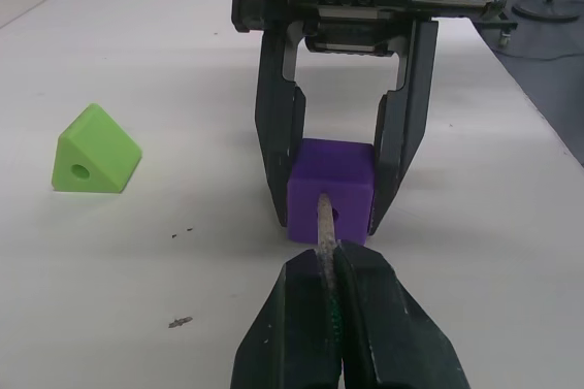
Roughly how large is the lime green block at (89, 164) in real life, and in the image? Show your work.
True span ≈ 3.7 cm
Edge pixels: (64, 191), (122, 130)
Span in the image = √((122 - 64)² + (191 - 130)²) = 84 px
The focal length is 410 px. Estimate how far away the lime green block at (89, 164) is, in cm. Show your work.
Distance from the camera = focal length × true span / span in the image = 410 × 3.7 / 84 = 18.1 cm
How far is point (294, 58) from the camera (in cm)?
15.3
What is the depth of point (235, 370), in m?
0.066
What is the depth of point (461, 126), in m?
0.211
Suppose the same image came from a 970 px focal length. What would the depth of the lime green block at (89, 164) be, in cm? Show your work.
Distance from the camera = focal length × true span / span in the image = 970 × 3.7 / 84 = 42.7 cm
